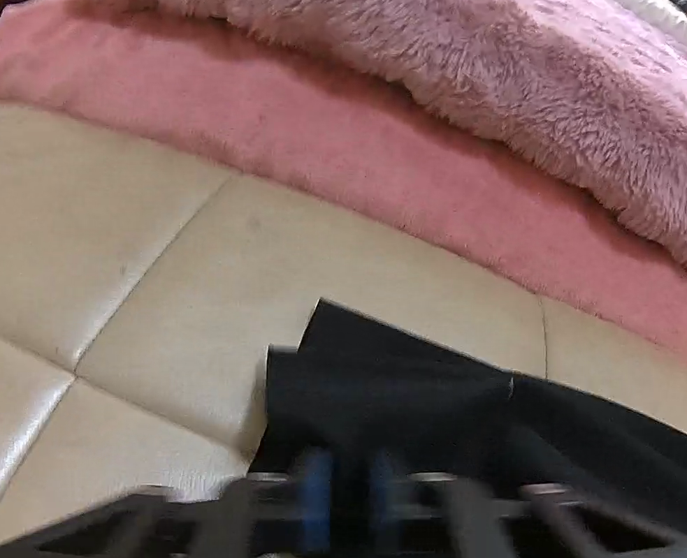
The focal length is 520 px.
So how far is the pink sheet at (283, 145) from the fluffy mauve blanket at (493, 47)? approx 13.7cm
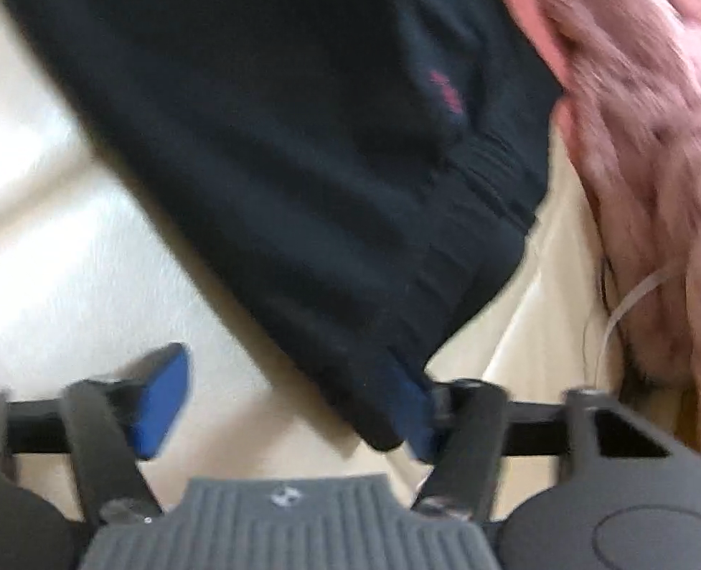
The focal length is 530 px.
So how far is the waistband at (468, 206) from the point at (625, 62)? approx 30.7cm
